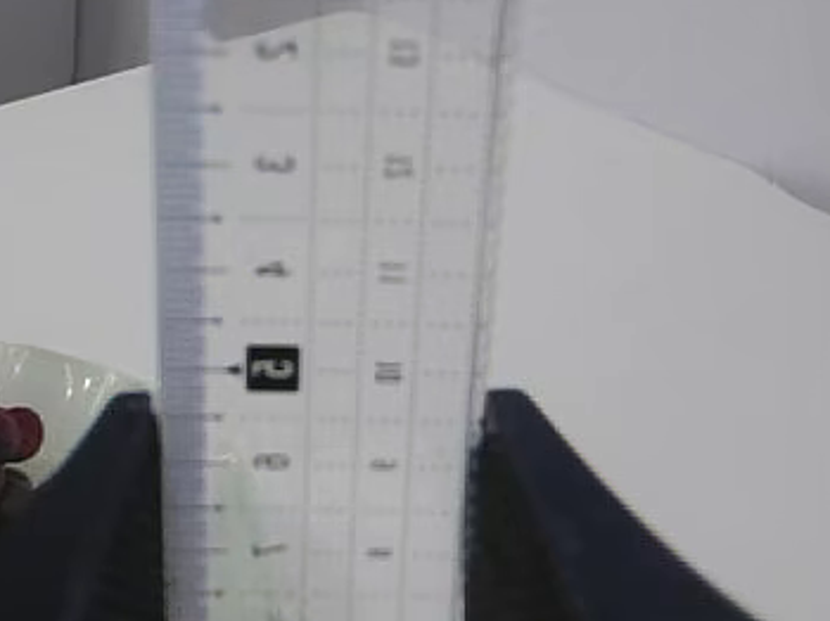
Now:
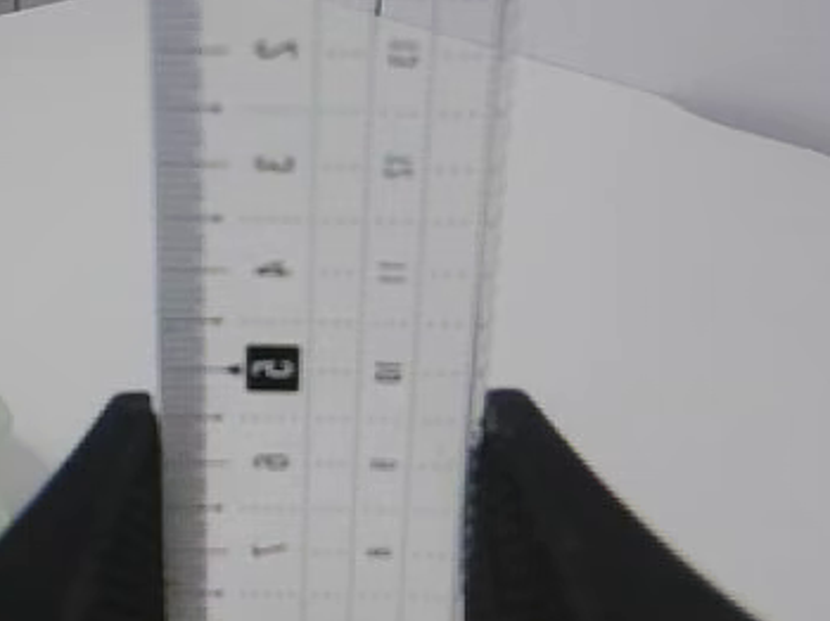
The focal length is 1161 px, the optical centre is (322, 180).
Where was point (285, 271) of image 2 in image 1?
moved
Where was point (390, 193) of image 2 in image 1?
moved
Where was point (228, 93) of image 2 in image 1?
moved
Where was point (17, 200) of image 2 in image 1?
hidden
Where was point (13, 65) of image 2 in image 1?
hidden
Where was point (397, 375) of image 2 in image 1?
moved
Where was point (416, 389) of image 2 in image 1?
moved
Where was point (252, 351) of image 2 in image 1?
moved
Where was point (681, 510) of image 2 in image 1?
[747, 581]
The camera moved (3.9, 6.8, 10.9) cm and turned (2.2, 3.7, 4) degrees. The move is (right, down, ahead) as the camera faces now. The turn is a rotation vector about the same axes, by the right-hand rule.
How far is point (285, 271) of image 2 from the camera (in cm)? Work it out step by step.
In image 1: it moved, so can't triangulate
Estimated depth ≈ 10.4 cm
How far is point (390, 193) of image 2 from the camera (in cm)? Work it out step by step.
In image 1: it moved, so can't triangulate
Estimated depth ≈ 10.3 cm
